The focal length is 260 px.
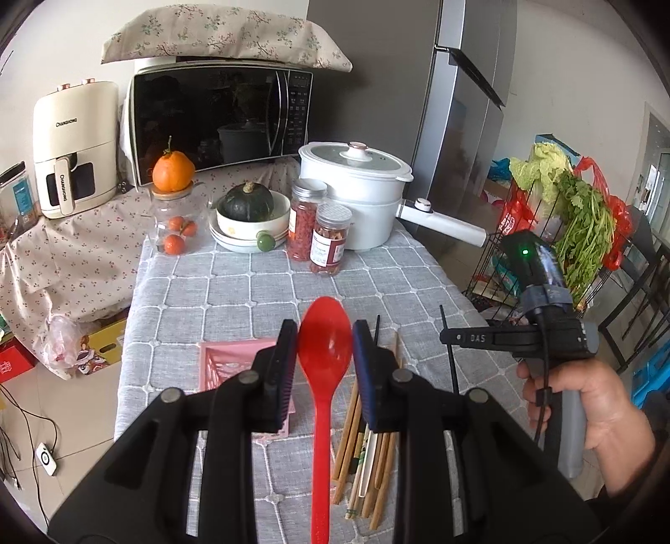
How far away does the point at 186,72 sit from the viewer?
350 mm

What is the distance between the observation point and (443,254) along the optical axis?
114.3 centimetres

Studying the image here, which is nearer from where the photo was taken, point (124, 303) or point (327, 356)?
point (327, 356)

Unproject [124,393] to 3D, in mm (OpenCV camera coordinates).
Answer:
(-255, 167, 222)

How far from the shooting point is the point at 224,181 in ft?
1.967

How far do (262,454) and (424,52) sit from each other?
85.8cm

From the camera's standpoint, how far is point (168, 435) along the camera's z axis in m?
0.050

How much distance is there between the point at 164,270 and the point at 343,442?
15.83 inches

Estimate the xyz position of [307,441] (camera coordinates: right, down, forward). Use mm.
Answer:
(-17, 195, 233)

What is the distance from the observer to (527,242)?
6.13 inches

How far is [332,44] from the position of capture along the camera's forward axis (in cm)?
47.7

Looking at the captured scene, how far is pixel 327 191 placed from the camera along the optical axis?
17.64 inches

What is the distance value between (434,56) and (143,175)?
74.5cm

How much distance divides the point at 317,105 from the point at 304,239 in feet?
2.036

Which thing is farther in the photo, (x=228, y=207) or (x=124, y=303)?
(x=124, y=303)

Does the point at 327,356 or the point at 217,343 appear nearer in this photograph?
the point at 327,356

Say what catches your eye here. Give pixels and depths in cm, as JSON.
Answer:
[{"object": "grey checked tablecloth", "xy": [234, 289], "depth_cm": 40.4}, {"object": "red spoon", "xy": [324, 355], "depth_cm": 11.5}]

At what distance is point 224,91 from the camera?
43.4 centimetres
